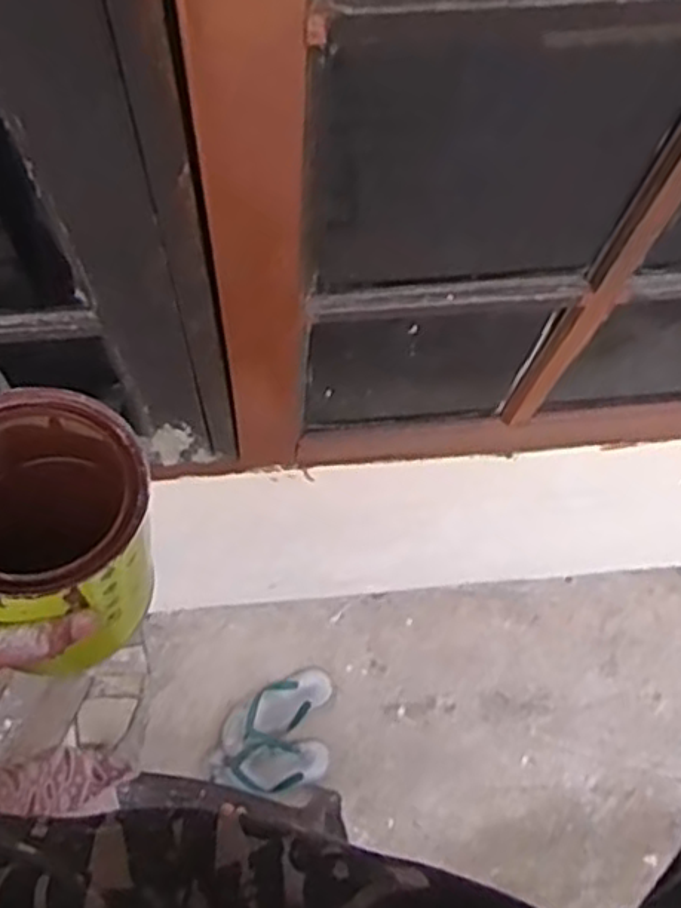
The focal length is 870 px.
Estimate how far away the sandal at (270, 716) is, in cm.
179.8
